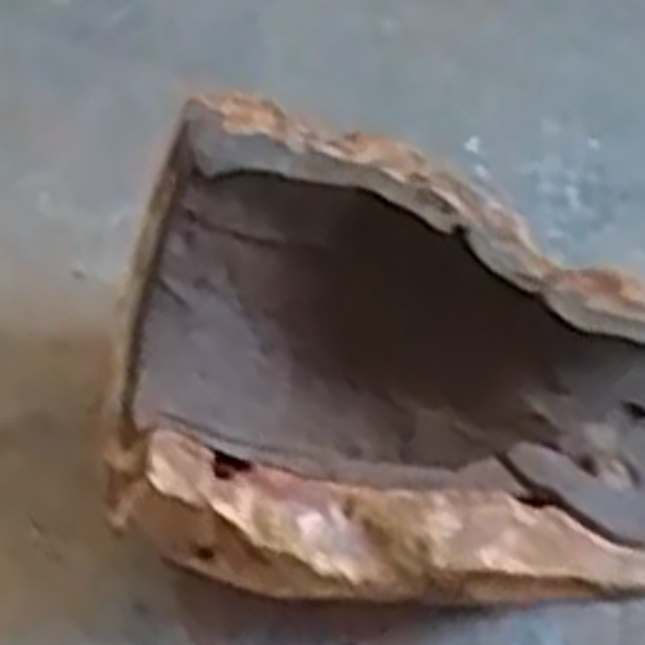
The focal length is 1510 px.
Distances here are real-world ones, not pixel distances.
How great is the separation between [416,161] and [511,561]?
0.17 metres

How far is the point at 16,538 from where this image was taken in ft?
1.79

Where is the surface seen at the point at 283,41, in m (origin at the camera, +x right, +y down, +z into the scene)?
(-0.020, -0.147, 0.782)

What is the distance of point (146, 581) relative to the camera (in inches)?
21.15

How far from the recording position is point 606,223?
717 millimetres

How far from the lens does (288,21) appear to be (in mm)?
792

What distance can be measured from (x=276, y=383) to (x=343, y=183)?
0.258 ft

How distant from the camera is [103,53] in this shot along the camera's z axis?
76.4 cm

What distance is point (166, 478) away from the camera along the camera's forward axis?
1.470ft

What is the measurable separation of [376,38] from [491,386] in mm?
325

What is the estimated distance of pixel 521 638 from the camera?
0.54 meters

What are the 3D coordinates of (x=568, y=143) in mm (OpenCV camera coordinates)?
(121, -89, 758)

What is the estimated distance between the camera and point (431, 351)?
0.57 meters

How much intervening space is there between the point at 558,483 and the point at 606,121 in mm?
308

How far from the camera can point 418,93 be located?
0.80 m

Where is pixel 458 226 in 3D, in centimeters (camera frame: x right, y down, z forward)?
(5.0, -3.6, 56.5)
